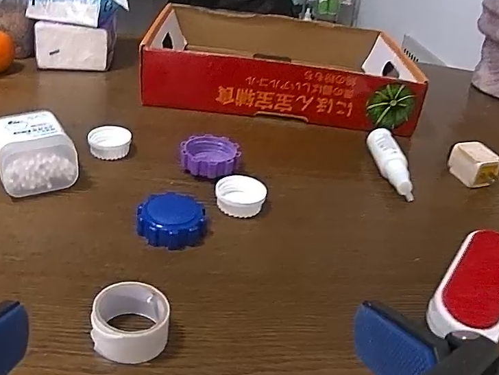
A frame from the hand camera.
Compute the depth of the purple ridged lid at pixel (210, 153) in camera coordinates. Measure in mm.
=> The purple ridged lid at pixel (210, 153) appears at a camera distance of 477mm.
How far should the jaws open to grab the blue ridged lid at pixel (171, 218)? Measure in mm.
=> The blue ridged lid at pixel (171, 218) is approximately 54mm in width.
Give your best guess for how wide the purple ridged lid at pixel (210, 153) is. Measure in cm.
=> The breadth of the purple ridged lid at pixel (210, 153) is about 5.6cm.
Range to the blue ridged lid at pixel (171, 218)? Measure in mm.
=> The estimated depth of the blue ridged lid at pixel (171, 218) from the camera is 378mm.
